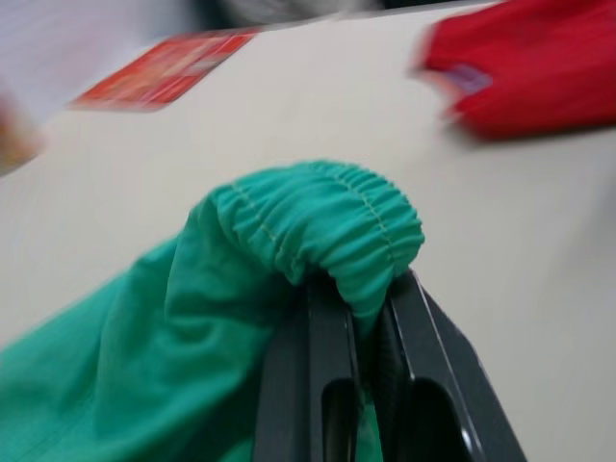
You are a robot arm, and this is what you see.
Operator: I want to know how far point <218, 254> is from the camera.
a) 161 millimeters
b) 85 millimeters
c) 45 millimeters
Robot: b) 85 millimeters
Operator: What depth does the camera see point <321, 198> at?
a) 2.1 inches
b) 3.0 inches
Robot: b) 3.0 inches
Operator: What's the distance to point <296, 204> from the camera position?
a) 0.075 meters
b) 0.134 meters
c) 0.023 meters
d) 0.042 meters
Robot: a) 0.075 meters
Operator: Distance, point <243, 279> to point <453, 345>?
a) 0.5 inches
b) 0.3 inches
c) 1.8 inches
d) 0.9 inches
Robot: c) 1.8 inches
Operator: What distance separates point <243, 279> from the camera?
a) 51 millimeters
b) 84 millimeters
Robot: b) 84 millimeters
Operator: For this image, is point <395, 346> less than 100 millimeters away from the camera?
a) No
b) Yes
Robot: b) Yes
